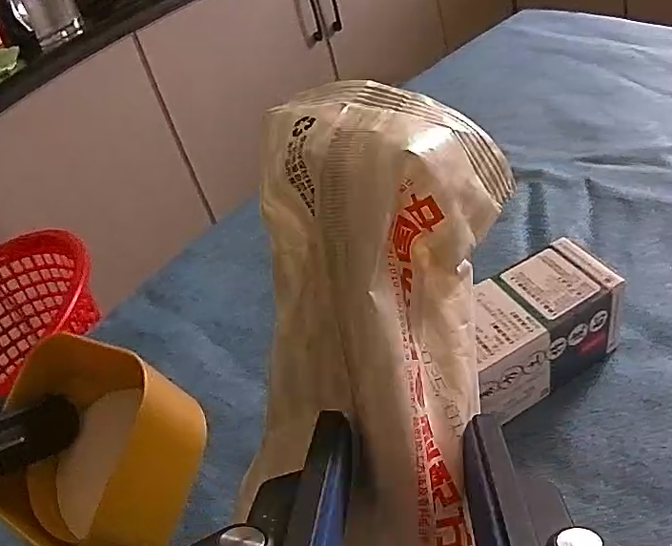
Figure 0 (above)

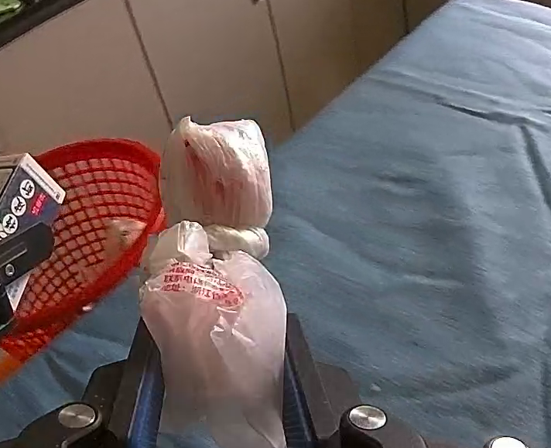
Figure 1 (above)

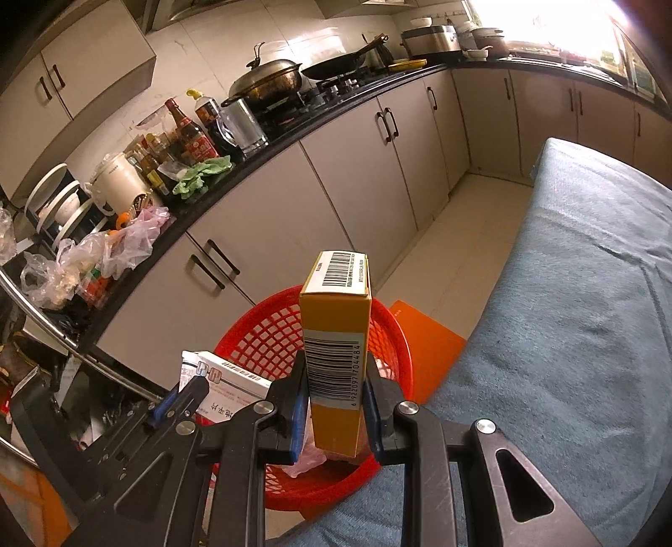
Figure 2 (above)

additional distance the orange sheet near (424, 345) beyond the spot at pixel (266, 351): 61 mm
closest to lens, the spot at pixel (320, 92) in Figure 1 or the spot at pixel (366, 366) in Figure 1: the spot at pixel (366, 366) in Figure 1
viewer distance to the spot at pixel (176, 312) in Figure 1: 99 mm
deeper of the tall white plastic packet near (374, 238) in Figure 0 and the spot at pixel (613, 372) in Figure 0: the spot at pixel (613, 372) in Figure 0
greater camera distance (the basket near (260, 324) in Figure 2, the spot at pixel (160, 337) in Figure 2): the spot at pixel (160, 337) in Figure 2
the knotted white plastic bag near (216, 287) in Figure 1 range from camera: 104 mm
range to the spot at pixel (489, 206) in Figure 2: 1186 mm
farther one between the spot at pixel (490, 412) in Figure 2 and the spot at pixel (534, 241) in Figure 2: the spot at pixel (534, 241) in Figure 2
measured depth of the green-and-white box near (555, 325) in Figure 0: 182 mm
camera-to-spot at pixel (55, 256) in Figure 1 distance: 432 mm
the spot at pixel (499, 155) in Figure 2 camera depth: 1169 mm
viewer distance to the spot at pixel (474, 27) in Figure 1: 443 mm
